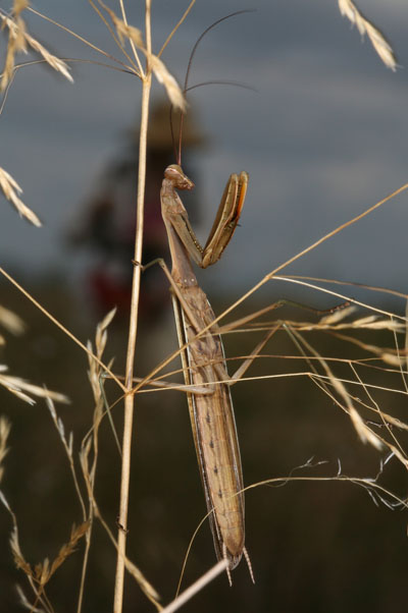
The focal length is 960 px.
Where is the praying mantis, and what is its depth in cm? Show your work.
Position in the image: (209, 359)
Edge pixels: (175, 164), (231, 582)
Apparent size = √((231 − 175)² + (582 − 164)²) = 422 px
Physical size ≈ 6.4 cm
Distance = focal length × physical size ÷ apparent size = 960 × 6.4 ÷ 422 = 14.6 cm
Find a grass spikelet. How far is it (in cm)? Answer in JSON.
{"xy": [68, 546], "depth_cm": 13.4}
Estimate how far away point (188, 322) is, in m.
0.147
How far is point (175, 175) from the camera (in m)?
0.142
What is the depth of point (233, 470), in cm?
14.7
